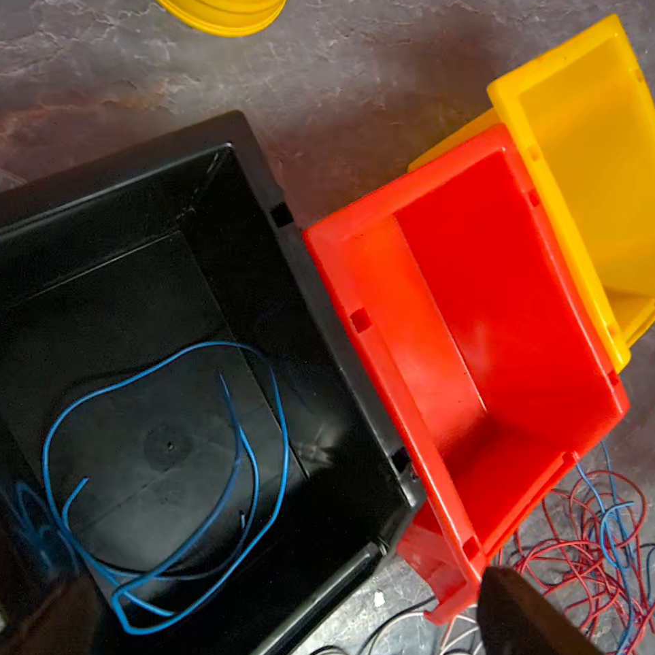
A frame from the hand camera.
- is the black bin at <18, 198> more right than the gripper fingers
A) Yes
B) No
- B
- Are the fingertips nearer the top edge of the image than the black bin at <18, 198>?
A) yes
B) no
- B
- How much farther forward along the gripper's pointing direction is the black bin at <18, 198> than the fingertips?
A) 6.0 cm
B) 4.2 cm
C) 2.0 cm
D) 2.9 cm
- A
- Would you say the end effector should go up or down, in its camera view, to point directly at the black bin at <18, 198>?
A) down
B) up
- B
